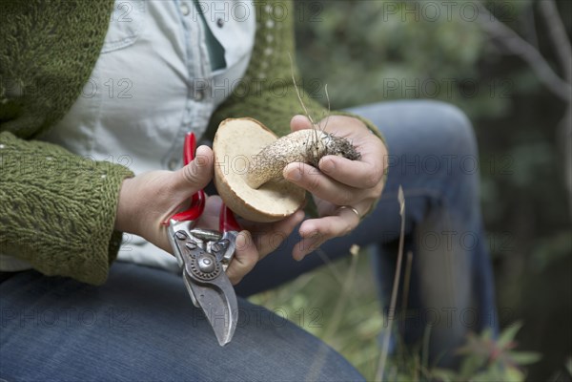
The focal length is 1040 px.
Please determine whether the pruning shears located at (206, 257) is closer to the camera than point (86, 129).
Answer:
Yes
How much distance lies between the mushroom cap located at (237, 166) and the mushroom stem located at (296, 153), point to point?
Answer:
0.055 meters
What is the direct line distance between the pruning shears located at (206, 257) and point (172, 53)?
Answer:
0.259 meters
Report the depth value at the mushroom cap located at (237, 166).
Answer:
0.948 meters
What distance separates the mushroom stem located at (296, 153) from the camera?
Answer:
0.946 meters
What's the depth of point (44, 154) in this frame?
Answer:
0.996 meters
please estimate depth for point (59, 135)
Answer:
1.072 meters
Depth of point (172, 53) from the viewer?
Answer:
1.081 meters
